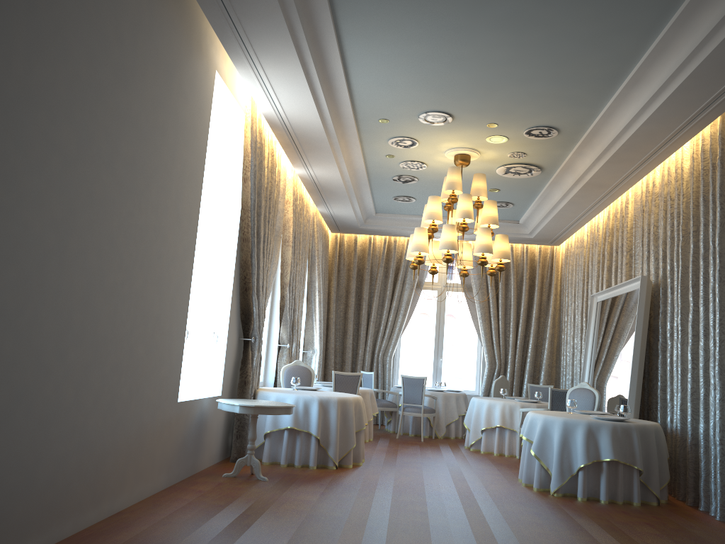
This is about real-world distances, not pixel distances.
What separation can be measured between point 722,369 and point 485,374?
6.96 metres

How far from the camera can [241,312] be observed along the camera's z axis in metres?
7.74

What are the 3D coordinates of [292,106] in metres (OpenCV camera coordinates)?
(-0.79, -1.87, 7.11)

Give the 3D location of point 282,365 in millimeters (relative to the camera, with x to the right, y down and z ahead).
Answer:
(-1283, 1486, 10021)

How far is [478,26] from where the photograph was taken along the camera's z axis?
18.5 ft

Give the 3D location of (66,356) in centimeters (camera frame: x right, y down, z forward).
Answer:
(-184, 53, 390)

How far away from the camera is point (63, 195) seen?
3758mm

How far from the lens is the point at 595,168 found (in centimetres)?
851

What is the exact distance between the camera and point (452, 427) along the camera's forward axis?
11.6m

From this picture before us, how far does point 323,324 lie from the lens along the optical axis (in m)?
13.1

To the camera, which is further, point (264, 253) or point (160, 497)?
point (264, 253)

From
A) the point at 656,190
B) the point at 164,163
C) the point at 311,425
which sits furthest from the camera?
the point at 656,190

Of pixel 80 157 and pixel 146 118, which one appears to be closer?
pixel 80 157

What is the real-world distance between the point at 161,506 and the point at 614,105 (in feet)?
19.9

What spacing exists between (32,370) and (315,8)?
3720 mm

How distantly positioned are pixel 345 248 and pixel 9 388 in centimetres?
1087

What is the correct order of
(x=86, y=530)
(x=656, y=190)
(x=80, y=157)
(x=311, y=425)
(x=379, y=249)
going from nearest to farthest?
1. (x=80, y=157)
2. (x=86, y=530)
3. (x=311, y=425)
4. (x=656, y=190)
5. (x=379, y=249)

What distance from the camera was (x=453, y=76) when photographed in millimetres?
6651

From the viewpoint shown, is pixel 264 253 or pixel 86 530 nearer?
pixel 86 530

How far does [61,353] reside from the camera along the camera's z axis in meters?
3.84

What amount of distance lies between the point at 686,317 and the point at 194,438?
18.7 ft

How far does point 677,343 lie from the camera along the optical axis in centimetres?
734

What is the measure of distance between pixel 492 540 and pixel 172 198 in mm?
3799
